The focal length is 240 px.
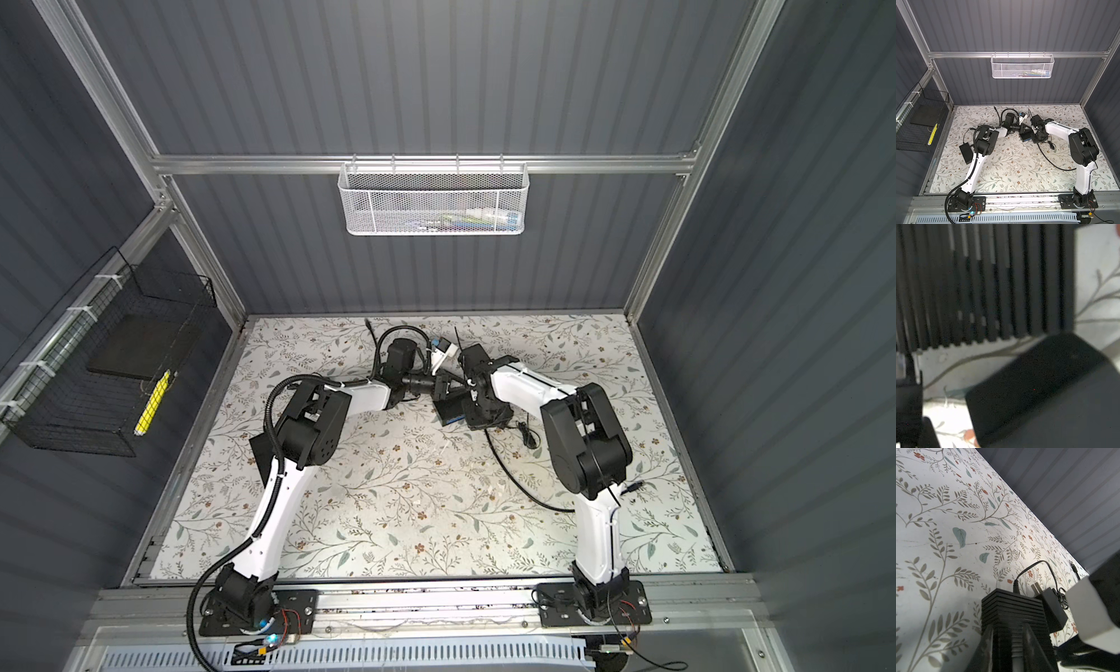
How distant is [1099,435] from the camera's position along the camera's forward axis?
4.14 inches

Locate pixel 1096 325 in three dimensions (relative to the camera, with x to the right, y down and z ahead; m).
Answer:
(0.031, -0.005, 0.116)

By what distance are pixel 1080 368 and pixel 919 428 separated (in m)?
0.056

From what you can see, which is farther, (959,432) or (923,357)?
(959,432)

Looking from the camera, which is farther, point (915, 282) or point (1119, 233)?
point (1119, 233)

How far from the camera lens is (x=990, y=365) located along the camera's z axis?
108mm

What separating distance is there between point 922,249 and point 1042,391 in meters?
0.063

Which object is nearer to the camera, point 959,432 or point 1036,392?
point 1036,392

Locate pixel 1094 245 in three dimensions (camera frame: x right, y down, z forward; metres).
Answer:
(0.029, -0.031, 0.101)

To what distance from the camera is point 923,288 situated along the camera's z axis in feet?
0.184

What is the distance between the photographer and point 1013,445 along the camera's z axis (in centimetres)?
9.6

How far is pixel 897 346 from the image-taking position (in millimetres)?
59

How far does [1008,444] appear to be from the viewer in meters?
0.095

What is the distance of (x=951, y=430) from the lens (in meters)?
0.116

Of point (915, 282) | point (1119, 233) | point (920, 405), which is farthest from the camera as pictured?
point (1119, 233)

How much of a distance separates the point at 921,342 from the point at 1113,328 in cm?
8.4

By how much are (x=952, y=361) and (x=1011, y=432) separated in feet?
0.101

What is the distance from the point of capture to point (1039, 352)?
104mm

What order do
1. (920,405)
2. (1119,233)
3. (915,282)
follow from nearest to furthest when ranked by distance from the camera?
1. (915,282)
2. (920,405)
3. (1119,233)

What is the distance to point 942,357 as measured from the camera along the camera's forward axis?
99 mm

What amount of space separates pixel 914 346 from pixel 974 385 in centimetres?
5.3

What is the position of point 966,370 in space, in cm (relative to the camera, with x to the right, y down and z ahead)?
(-1.7, 1.4, 10.5)
